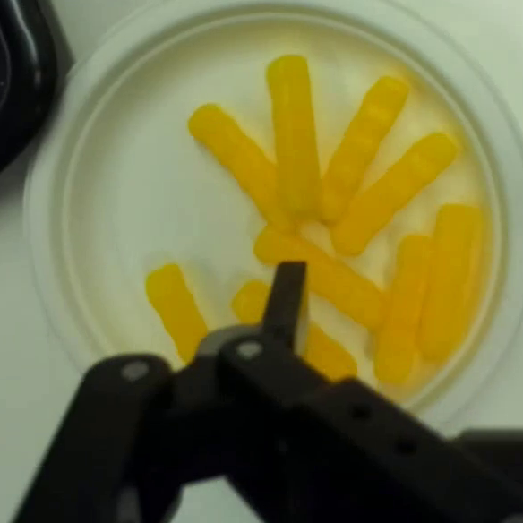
| the plate depth estimate | 23.8 centimetres. |
| the fries maximum length | 5.4 centimetres. |
| breadth of the fries | 1.4 centimetres. |
| depth to the fries | 22.0 centimetres. |
